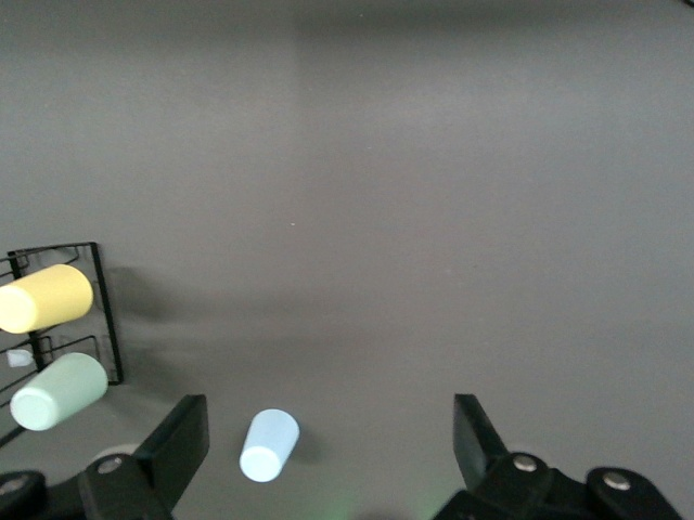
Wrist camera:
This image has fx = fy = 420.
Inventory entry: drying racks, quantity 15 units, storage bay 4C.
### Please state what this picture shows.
The picture shows a plain grey surface with several pastel-coloured cups, a black wire rack and the black jaws of a gripper.

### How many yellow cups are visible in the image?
There is one yellow cup visible.

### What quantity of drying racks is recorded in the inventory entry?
15 units

### Estimate depth: the spot at pixel 596,179. Answer in inches. Roughly is fine.
about 22 in

### is the camera less than 13 in away from the blue cup at 268,444
nope

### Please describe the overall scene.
A black wire rack stands at the left side of a largely empty grey surface, with a yellow cup and a pale green cup on it. A light blue cup lies apart from the rack near the bottom of the view. Two black gripper parts with visible metal screws extend into the frame from the bottom edge.

